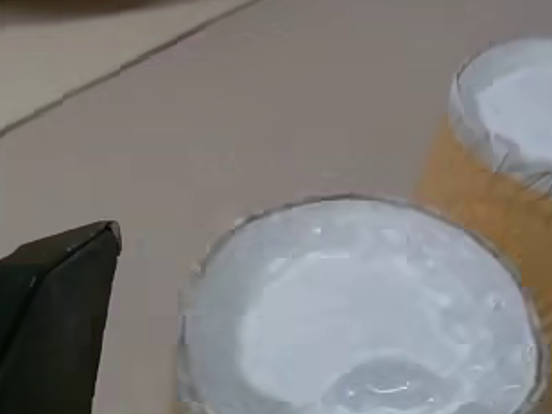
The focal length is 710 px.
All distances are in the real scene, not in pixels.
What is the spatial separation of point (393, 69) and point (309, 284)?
201 mm

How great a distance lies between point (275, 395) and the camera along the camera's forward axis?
0.096 m

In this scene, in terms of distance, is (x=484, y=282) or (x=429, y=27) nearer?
(x=484, y=282)

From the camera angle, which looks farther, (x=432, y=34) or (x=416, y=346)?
(x=432, y=34)

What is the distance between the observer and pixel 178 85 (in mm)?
284

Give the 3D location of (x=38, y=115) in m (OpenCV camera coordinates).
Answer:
(-0.090, -0.035, 0.269)

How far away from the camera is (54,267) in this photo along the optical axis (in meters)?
0.083

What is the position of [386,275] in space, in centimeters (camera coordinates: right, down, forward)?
(1.7, 1.1, 11.0)

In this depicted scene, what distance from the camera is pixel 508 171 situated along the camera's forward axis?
0.433 feet

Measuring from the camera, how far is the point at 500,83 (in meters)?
0.149

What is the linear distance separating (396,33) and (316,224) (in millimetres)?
219

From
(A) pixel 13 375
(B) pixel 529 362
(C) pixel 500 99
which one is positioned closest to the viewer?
(A) pixel 13 375

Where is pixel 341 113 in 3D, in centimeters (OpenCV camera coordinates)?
(2.5, -3.6, 27.0)

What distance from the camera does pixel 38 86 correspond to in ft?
0.923

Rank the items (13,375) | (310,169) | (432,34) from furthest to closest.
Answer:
1. (432,34)
2. (310,169)
3. (13,375)

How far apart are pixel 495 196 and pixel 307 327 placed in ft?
0.174

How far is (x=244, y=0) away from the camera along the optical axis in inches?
13.22

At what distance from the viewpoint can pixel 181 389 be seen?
98mm

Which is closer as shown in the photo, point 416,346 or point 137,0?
point 416,346

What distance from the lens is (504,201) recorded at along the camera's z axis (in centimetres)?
13.5

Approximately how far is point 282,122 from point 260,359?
0.572 feet

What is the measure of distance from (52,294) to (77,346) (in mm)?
12

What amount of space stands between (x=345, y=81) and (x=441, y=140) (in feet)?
0.472
